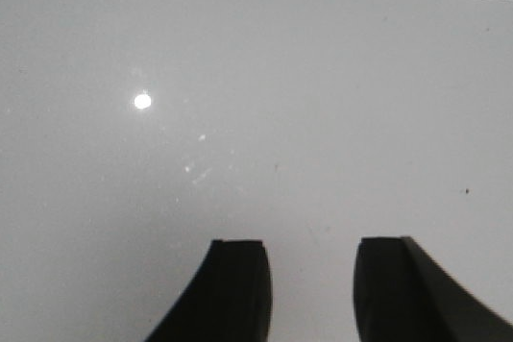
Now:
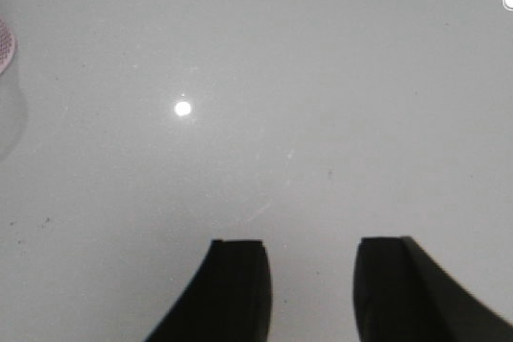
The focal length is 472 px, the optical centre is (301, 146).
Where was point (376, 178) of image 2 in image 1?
[333, 172]
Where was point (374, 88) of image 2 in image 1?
[329, 80]
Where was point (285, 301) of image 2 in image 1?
hidden
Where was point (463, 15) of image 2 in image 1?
[416, 2]
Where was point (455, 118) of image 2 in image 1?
[411, 107]
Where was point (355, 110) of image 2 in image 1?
[311, 104]
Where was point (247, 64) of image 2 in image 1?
[197, 60]
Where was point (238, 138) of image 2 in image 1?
[190, 138]
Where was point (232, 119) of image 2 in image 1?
[183, 118]
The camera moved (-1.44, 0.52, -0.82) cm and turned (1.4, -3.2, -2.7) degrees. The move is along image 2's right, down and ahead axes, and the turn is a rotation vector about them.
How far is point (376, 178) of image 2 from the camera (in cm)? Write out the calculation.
In image 1: (333, 172)
Lens distortion: small
Without the rotation = (333, 172) rotated by (-1.4, 3.2, 2.7) degrees = (358, 186)
Parallax in x = 358 - 376 = -18 px
Pixels from centre = 358 - 301 = 57 px
Depth = (focal length * move right - pixels from centre * move ahead) / parallax = (472 * (-1.44) - 57 * (-0.82)) / (-18) = (-679.68 - (-46.74)) / (-18) = -632.94 / (-18) = 35.2 cm
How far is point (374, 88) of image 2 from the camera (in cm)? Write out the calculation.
In image 1: (329, 80)
Lens distortion: small
Without the rotation = (329, 80) rotated by (-1.4, 3.2, 2.7) degrees = (358, 93)
Parallax in x = 358 - 374 = -16 px
Pixels from centre = 358 - 301 = 57 px
Depth = (focal length * move right - pixels from centre * move ahead) / parallax = (472 * (-1.44) - 57 * (-0.82)) / (-16) = (-679.68 - (-46.74)) / (-16) = -632.94 / (-16) = 39.6 cm
